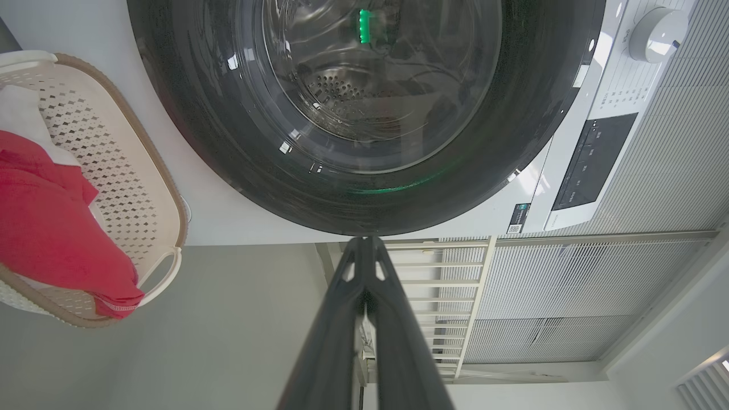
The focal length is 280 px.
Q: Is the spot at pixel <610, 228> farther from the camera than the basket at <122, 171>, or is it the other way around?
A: The spot at pixel <610, 228> sits farther back.
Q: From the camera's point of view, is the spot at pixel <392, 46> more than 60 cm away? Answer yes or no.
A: no
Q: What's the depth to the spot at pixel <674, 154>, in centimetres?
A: Around 130.9 cm.
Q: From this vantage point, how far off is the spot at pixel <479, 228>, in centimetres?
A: Somewhere near 42.9 cm.
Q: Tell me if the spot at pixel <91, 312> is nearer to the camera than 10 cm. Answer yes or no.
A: no
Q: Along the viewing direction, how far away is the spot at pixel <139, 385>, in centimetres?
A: 53.0 cm or so.
